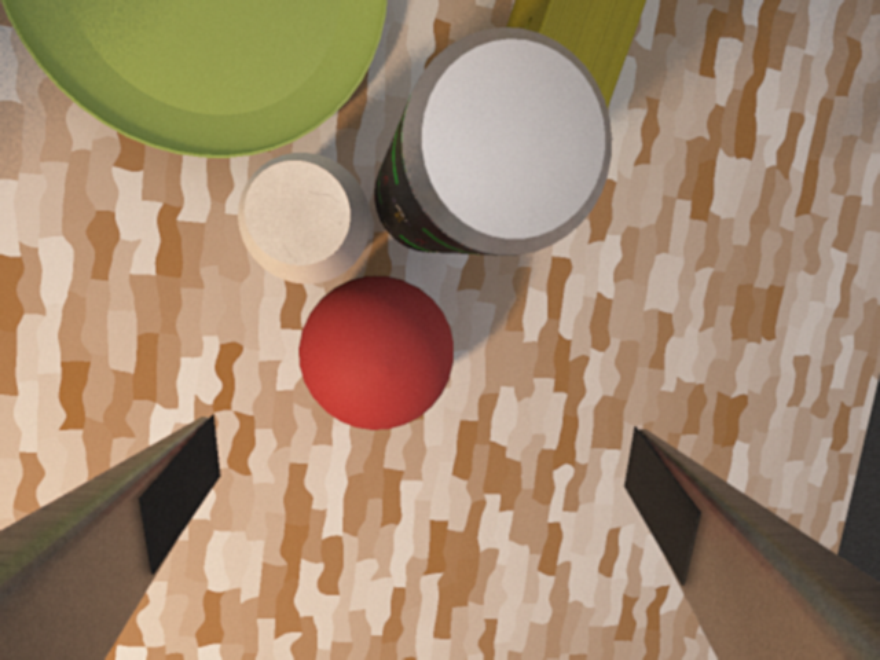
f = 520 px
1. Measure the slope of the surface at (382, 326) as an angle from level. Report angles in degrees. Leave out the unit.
27
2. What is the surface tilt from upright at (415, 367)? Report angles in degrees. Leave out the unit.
67
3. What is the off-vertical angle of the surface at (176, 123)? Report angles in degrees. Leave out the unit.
69
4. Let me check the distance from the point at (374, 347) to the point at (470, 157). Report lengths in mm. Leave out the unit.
91
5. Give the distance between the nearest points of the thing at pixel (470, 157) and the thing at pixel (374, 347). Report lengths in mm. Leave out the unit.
15
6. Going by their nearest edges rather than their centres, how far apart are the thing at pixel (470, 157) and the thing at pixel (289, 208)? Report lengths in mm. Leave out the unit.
7
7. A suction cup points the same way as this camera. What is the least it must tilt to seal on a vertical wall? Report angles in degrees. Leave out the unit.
77
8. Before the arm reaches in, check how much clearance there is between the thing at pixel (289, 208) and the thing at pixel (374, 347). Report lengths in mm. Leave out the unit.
5
